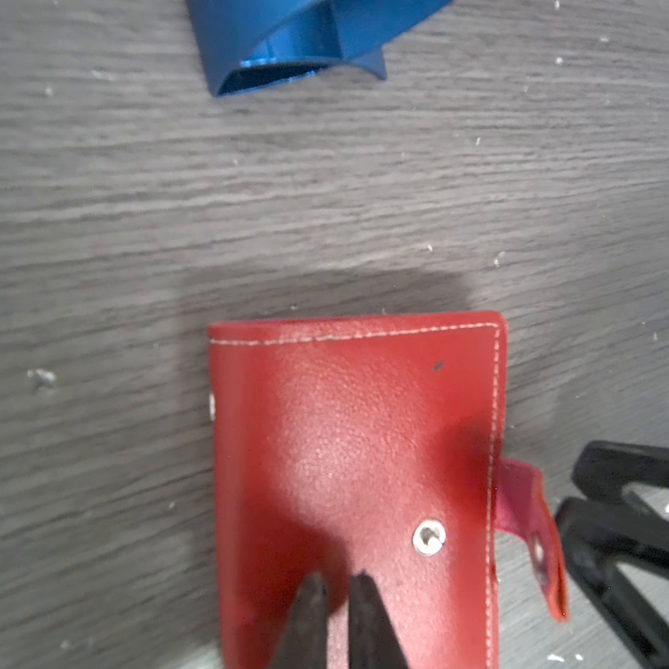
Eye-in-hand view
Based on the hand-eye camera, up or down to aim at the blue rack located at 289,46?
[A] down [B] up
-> [B] up
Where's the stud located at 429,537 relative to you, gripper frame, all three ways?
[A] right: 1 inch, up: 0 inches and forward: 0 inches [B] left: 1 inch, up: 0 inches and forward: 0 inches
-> [A] right: 1 inch, up: 0 inches and forward: 0 inches
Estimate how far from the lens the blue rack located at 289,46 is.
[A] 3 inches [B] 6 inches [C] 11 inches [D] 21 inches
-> [A] 3 inches
